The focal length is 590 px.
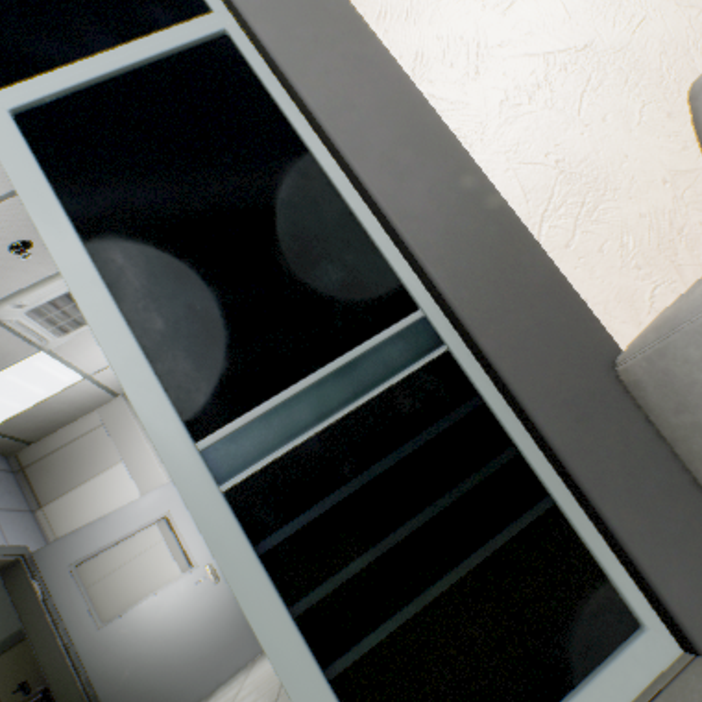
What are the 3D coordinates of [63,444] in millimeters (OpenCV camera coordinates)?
(-3211, 1012, 7254)

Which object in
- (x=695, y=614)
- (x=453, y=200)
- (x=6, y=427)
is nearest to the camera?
(x=695, y=614)

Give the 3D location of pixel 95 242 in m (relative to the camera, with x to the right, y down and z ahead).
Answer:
(-0.63, -0.28, 1.54)

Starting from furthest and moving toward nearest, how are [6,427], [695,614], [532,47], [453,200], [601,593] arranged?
[6,427]
[532,47]
[453,200]
[601,593]
[695,614]

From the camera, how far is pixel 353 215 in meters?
1.58

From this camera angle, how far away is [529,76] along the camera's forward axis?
1.64 metres

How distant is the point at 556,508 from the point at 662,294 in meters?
0.62

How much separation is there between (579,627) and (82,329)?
16.5 ft

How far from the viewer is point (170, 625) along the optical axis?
20.6 feet

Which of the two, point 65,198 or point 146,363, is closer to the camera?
point 146,363

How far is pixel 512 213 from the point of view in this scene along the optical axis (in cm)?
148

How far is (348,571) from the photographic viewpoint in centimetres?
133

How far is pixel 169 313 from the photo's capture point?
149cm

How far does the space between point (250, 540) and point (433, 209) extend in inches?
35.0

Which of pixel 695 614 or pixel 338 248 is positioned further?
pixel 338 248

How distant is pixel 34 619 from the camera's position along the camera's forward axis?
19.7 ft

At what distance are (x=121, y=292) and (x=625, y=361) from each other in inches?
47.5

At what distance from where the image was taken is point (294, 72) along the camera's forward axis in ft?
5.18

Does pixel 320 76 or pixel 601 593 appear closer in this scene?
pixel 601 593

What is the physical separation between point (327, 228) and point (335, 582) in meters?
0.86

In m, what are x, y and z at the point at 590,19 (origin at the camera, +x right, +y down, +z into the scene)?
(0.76, -1.05, 1.72)

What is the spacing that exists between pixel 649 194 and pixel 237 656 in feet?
20.5

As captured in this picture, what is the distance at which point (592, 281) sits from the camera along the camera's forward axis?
1.47 metres
